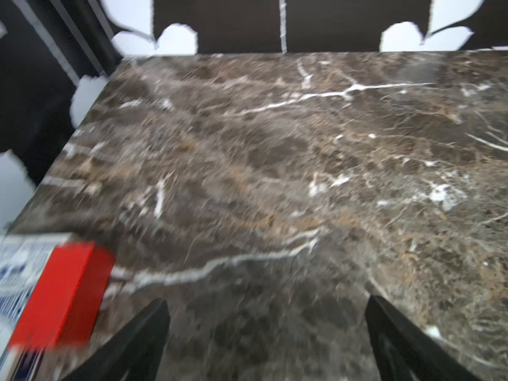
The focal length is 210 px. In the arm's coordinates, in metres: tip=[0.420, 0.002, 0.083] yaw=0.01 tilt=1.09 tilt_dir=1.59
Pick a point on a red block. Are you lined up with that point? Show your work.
Red block: pixel (61, 294)
Spot straight below the gripper: (267, 321)
Offset right in the picture ~ -0.134 m
Offset up in the picture ~ 0.013 m
Picture right, in the arm's axes = (cos(yaw), sin(yaw)) = (cos(0.01), sin(0.01)) = (1.000, 0.010)
Picture up, in the arm's axes = (-sin(yaw), cos(yaw)) = (-0.010, 1.000)
Move = offset right * picture right + offset up * picture up = -0.134 * (1.000, 0.010) + 0.013 * (-0.010, 1.000) = (-0.134, 0.012) m
New position = tip + move = (0.420, 0.002) + (-0.134, 0.012) = (0.286, 0.014) m
Distance to move = sqrt((-0.134)**2 + 0.012**2) = 0.135 m
Lined up (within 0.02 m)? 0.135 >= 0.02, so no
